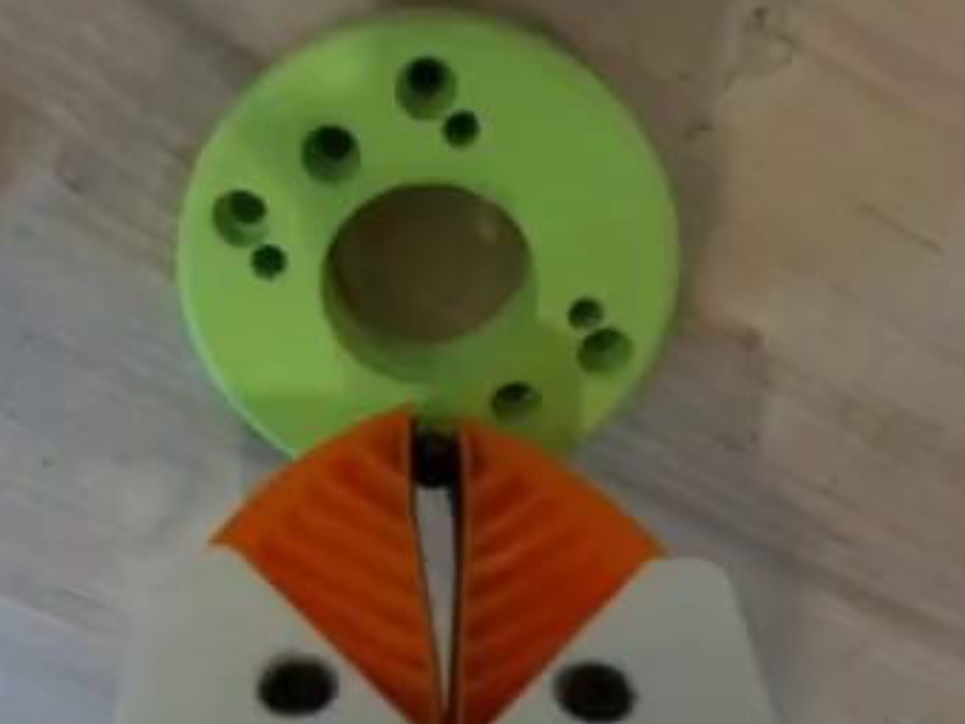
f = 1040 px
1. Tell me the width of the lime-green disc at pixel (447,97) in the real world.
85 millimeters.
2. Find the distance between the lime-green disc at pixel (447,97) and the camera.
171 millimeters.
